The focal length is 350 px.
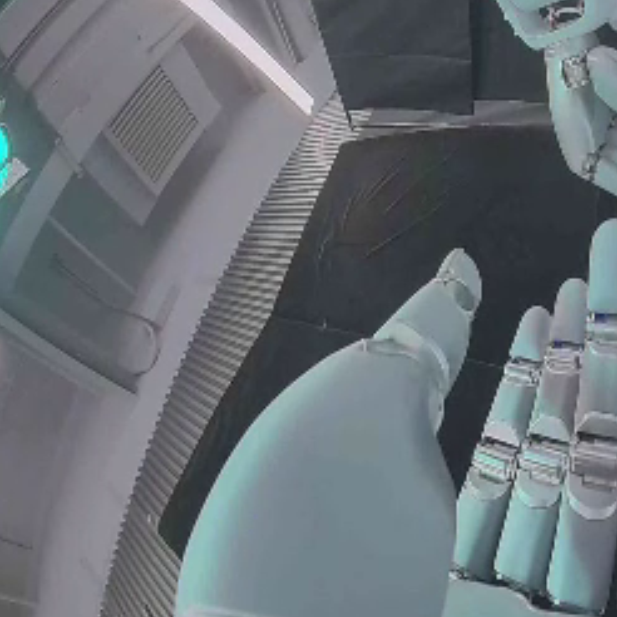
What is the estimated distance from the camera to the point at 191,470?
1.120 metres

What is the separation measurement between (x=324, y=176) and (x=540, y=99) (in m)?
0.913

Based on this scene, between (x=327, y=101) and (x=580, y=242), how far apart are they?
1683mm

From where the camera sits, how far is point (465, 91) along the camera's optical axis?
1079mm

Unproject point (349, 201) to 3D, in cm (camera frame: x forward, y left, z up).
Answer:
(130.6, -14.7, 32.9)

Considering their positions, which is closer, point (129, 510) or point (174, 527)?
point (174, 527)

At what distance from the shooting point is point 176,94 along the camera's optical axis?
207.9 centimetres

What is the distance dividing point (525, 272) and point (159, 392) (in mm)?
1638

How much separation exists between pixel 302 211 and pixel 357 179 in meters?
0.311

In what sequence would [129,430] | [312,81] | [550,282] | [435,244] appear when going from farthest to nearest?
1. [312,81]
2. [129,430]
3. [435,244]
4. [550,282]

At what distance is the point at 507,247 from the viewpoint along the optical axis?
795 mm

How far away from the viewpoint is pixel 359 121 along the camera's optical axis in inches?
60.96

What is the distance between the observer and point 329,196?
55.36 inches

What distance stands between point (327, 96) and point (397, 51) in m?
0.946

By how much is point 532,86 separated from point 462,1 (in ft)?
1.170

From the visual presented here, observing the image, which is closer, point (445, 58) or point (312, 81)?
point (445, 58)

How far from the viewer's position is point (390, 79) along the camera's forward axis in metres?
1.227

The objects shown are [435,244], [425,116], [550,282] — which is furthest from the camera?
[425,116]

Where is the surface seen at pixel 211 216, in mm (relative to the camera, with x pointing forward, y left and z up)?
(2057, 581, 435)

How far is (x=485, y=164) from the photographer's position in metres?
0.973

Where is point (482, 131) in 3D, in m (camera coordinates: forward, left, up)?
(1.051, -0.569, 0.525)

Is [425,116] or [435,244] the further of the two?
[425,116]

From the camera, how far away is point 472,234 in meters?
0.886
